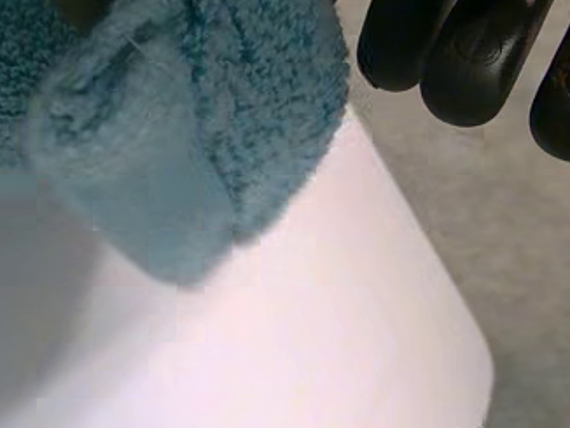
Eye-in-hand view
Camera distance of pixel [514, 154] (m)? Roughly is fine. 0.69 meters
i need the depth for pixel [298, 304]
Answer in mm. 493 millimeters
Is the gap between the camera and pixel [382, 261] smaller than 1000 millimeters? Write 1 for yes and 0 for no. 1
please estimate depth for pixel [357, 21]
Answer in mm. 711 millimeters
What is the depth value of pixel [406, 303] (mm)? 636 millimeters
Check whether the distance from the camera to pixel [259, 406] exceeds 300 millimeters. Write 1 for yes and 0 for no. 1
